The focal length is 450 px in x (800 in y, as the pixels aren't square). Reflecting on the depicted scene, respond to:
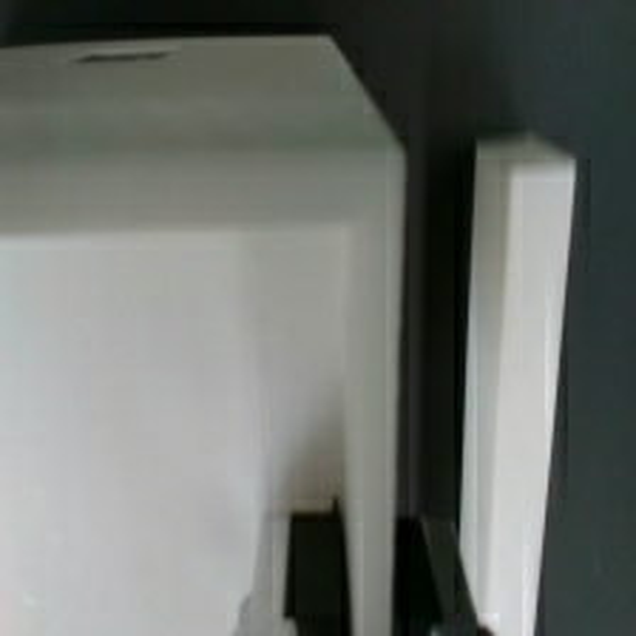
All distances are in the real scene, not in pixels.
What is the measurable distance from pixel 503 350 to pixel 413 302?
37 millimetres

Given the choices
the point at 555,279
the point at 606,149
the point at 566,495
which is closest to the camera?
the point at 555,279

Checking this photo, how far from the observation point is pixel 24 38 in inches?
5.97

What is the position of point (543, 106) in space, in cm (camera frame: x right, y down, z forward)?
(8.1, -4.3, 16.5)

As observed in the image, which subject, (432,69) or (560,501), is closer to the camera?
(432,69)

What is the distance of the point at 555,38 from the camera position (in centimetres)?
16.0

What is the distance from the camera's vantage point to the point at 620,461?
198 millimetres

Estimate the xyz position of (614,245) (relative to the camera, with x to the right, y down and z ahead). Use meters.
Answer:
(0.115, -0.015, 0.177)

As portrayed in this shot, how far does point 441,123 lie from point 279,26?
61 millimetres

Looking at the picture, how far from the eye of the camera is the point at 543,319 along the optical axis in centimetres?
15.1

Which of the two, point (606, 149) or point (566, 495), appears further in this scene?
point (566, 495)

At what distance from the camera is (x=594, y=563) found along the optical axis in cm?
20.9

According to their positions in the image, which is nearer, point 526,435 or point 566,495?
point 526,435

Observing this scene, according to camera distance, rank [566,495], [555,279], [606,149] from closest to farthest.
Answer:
[555,279] < [606,149] < [566,495]

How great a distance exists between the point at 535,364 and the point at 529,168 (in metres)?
0.039

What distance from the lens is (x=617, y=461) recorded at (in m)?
0.198

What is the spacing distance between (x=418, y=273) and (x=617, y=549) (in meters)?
0.125

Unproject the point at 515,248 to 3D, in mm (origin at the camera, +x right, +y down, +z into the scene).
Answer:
(62, -12, 145)

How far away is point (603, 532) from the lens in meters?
0.205

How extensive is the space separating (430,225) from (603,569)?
0.426 feet

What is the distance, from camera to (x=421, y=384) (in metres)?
0.186

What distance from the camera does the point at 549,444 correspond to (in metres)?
0.162

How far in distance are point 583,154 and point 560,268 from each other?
0.128 ft
